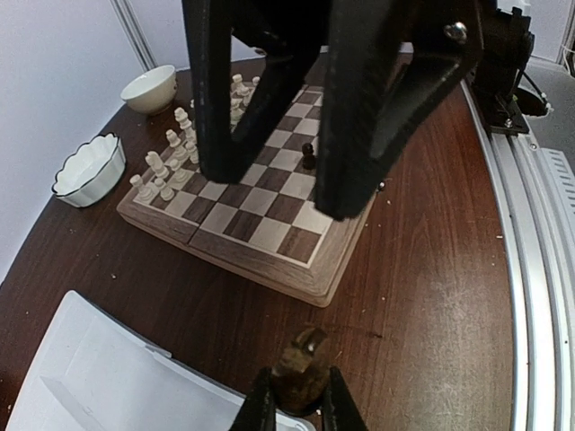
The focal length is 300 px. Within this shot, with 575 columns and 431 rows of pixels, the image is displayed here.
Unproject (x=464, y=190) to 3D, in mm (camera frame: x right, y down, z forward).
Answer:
(181, -36, 289)

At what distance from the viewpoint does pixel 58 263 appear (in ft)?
1.11

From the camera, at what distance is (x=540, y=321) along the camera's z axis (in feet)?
0.64

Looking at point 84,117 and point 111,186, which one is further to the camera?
point 84,117

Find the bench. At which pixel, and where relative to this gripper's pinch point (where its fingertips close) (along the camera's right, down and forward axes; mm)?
(431,296), offset (114, 8, 141)

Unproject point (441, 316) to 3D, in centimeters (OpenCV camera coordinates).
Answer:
(12.0, 7.6, 22.2)

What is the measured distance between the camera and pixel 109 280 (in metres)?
0.30

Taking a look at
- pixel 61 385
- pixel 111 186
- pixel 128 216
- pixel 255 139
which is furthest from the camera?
pixel 111 186

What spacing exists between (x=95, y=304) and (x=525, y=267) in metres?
0.45

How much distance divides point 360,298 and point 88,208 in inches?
16.24

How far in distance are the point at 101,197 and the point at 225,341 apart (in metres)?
0.31

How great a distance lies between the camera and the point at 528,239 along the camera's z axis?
0.786 feet

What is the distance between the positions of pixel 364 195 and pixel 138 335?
0.27m

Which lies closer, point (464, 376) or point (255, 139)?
point (255, 139)

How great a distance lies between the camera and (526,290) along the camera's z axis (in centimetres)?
21.4

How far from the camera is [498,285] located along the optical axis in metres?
0.22

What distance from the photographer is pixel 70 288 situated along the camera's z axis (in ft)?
1.01

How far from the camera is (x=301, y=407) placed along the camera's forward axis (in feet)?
0.25
